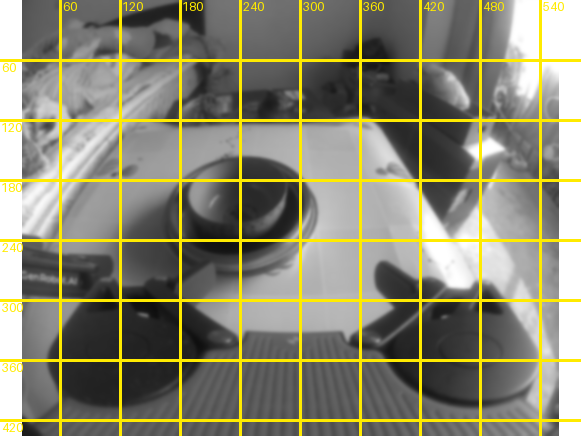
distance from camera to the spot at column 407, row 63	129.0 centimeters
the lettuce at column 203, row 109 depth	61.4 centimeters
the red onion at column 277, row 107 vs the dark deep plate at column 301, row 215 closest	the dark deep plate
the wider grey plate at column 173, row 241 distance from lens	25.8 centimeters
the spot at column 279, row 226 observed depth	28.2 centimeters
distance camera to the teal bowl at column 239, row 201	33.4 centimeters
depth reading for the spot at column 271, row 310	25.2 centimeters
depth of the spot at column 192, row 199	27.7 centimeters
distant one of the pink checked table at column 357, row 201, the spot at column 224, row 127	the spot at column 224, row 127
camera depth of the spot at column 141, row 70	101.9 centimeters
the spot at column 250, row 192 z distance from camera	33.1 centimeters
